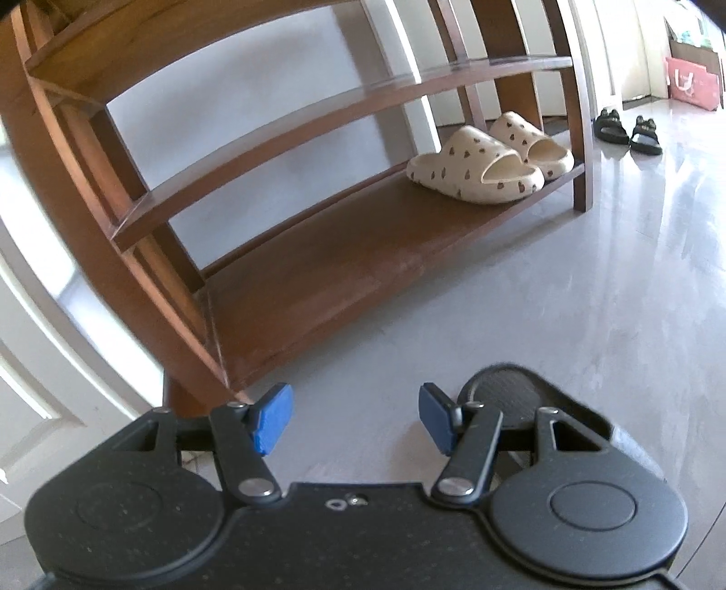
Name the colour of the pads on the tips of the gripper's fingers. Blue.
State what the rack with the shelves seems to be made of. The rack seems to be made of wood.
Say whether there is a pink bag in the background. Yes, there is.
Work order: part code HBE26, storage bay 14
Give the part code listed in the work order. The part code listed is HBE26.
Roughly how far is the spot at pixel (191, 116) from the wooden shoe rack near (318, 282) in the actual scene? 41.1 cm
